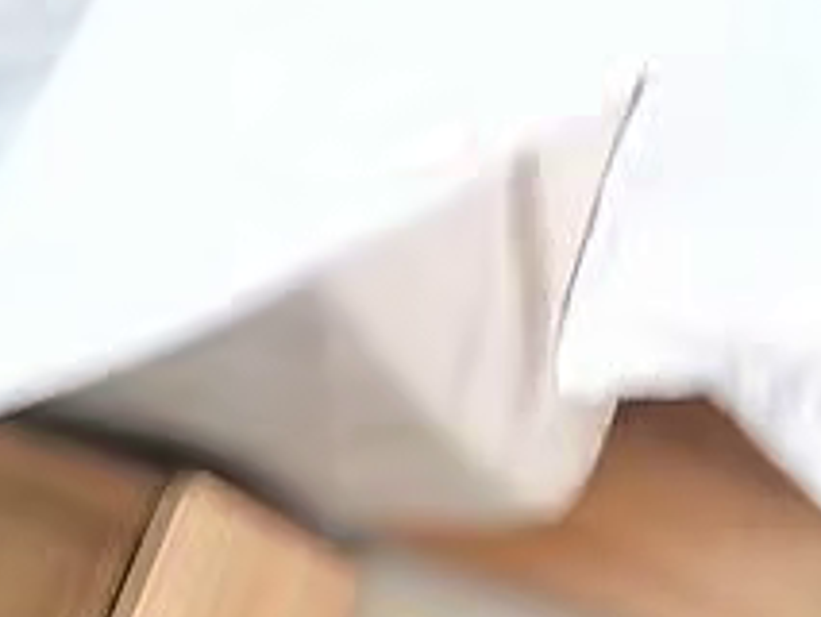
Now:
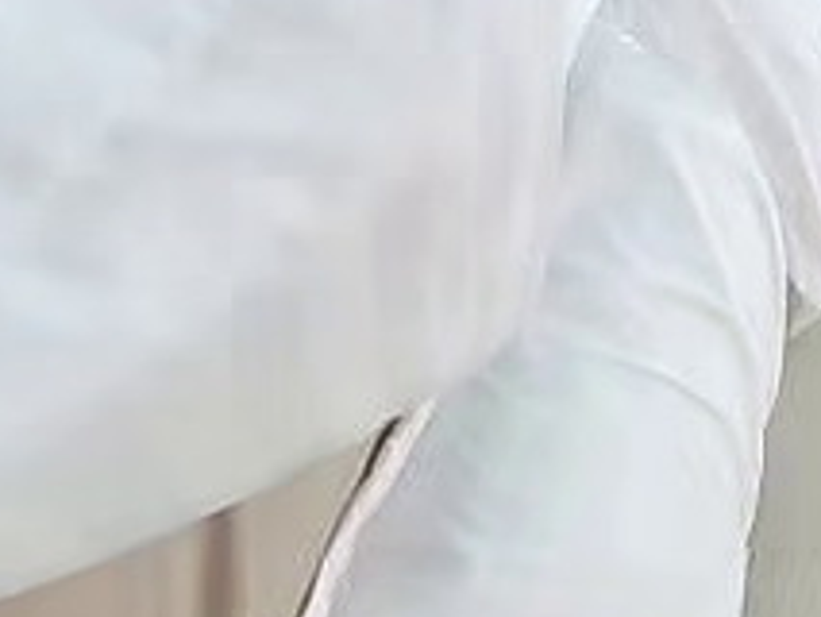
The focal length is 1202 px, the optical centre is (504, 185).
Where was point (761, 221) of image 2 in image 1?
out of view
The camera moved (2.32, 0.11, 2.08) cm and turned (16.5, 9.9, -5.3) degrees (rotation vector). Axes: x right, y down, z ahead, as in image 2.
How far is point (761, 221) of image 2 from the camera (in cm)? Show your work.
Match in image 1: out of view, so can't triangulate
Estimated depth ≈ 87.2 cm
